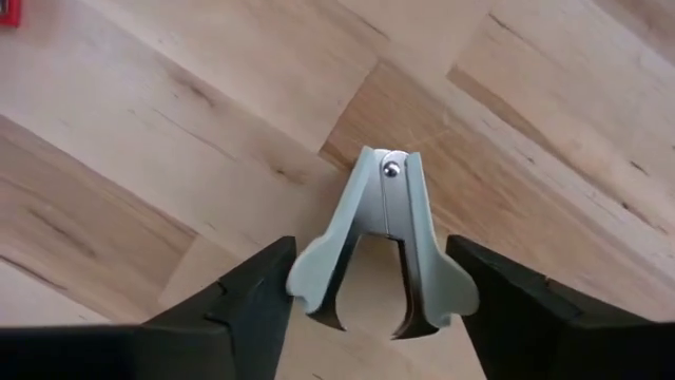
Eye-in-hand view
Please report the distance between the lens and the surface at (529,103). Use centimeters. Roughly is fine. 11 cm
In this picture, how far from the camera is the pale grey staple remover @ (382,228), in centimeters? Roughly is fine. 10 cm
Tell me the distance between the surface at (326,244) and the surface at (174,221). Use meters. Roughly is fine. 0.06 m
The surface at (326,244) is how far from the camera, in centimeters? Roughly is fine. 9 cm
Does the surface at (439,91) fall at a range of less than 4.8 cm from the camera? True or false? false
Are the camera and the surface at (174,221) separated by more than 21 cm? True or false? false
